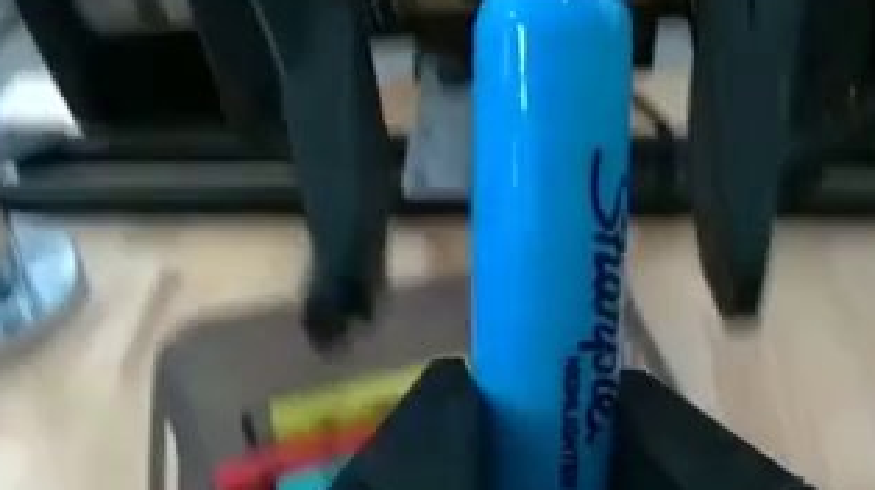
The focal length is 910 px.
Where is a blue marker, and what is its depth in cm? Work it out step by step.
Position in the image: (555, 185)
Endpoints: (475, 242), (622, 242)
Apparent size = 622 − 475 = 147 px
Real size ≈ 1.5 cm
Distance from the camera = focal length × real size ÷ apparent size = 910 × 1.5 ÷ 147 = 9.3 cm
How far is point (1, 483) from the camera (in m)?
0.411
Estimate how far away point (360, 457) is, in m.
0.079
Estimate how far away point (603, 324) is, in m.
0.089
